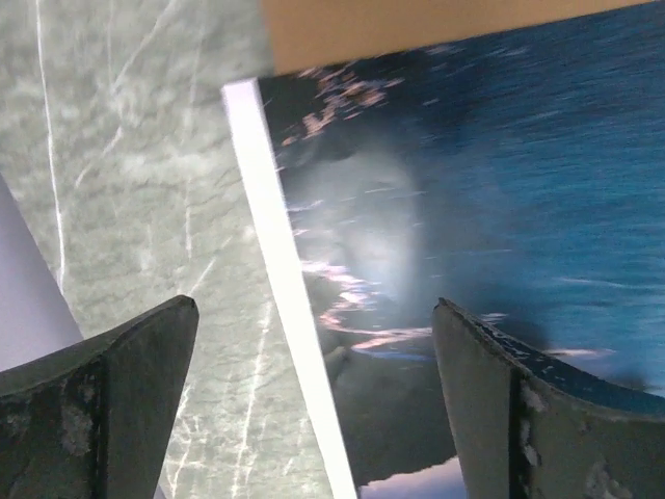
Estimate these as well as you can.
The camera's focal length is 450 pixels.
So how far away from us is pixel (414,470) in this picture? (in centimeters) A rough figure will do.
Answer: 30 centimetres
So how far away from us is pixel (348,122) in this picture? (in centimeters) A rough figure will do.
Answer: 20 centimetres
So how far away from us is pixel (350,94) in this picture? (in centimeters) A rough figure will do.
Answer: 20 centimetres
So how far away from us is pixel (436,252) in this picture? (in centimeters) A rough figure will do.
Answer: 23 centimetres
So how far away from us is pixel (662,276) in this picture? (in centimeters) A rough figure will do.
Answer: 22 centimetres
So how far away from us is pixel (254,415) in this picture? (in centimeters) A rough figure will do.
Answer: 30 centimetres
